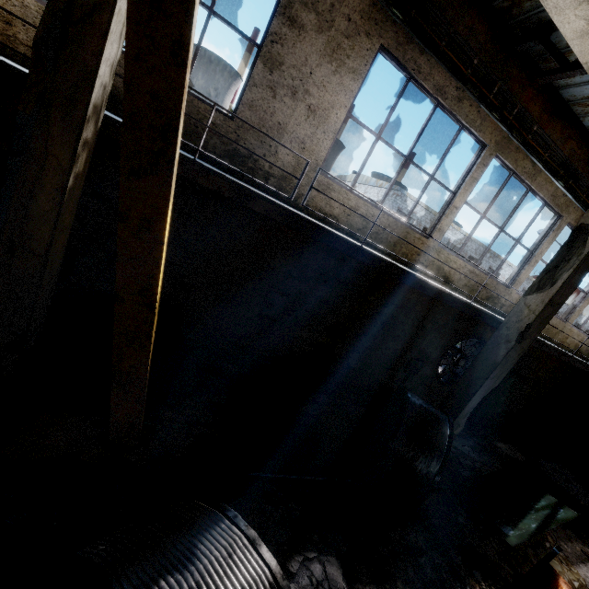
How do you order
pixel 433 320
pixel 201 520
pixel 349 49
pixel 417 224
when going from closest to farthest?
pixel 201 520 → pixel 349 49 → pixel 433 320 → pixel 417 224

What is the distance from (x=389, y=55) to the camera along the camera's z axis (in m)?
5.96

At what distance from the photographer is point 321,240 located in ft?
14.9

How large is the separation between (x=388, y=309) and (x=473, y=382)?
9.59ft

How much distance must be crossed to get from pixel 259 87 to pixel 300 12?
1.40 meters

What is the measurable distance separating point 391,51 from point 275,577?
8.03 m

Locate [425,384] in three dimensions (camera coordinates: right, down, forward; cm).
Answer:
(471, 323, 1059)

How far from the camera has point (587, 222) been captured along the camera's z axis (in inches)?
217

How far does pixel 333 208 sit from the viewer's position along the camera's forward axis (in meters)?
6.89

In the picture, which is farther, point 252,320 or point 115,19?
point 252,320

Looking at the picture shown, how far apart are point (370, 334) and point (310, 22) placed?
24.1 feet

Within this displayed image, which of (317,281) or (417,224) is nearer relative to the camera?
(317,281)

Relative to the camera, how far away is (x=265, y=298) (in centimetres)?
734

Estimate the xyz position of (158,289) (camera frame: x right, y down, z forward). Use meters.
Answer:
(-1.16, -0.04, 2.52)

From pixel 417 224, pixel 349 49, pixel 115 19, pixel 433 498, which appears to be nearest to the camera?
pixel 115 19

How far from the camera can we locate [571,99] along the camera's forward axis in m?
7.34

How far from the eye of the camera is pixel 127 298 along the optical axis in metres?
2.49

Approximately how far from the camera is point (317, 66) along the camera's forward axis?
222 inches

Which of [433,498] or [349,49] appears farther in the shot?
[433,498]

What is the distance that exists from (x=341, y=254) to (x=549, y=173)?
6.38 metres

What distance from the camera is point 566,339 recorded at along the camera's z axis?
12.0 meters

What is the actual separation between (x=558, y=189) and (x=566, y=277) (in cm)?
484

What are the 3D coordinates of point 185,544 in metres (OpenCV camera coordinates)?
(-0.70, 1.60, 1.89)
